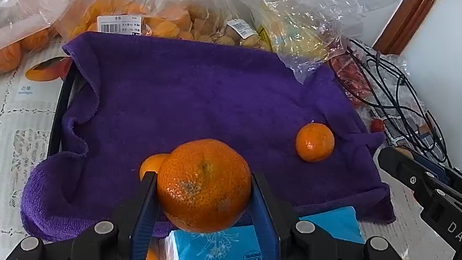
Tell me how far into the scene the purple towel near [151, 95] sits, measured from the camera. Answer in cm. 26.7cm.
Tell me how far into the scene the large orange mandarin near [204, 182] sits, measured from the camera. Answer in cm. 9.8cm.
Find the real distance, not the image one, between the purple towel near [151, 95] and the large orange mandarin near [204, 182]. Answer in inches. 7.2in.
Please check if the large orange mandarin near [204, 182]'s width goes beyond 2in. No.
